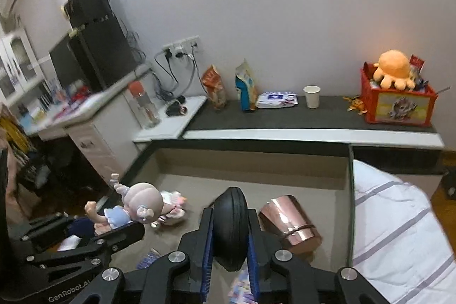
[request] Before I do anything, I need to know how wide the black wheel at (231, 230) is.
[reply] 1.7 centimeters
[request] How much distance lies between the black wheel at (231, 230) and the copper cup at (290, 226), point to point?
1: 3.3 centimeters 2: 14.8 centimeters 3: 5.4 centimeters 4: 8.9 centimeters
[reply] 4
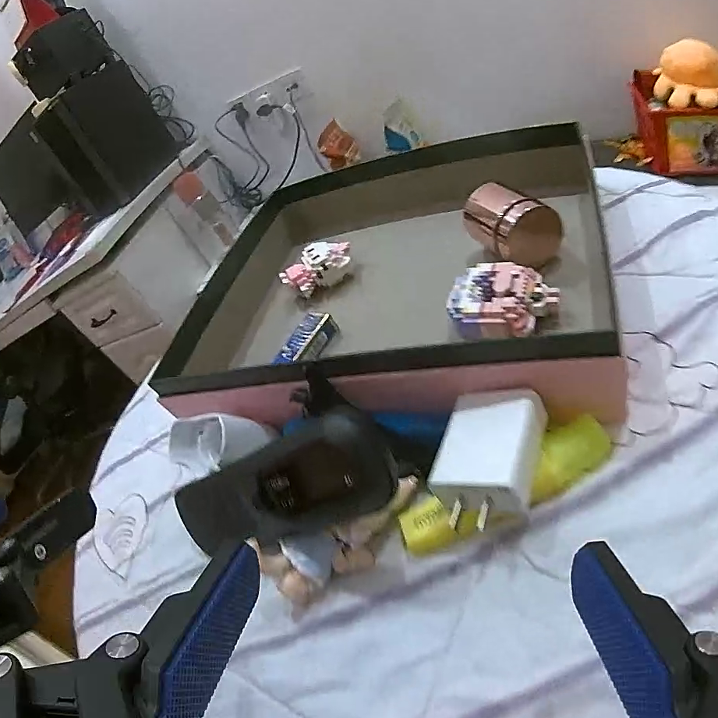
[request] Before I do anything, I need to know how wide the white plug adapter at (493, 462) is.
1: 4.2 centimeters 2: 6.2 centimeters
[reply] 1
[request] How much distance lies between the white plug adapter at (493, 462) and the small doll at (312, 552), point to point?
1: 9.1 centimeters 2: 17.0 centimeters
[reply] 1
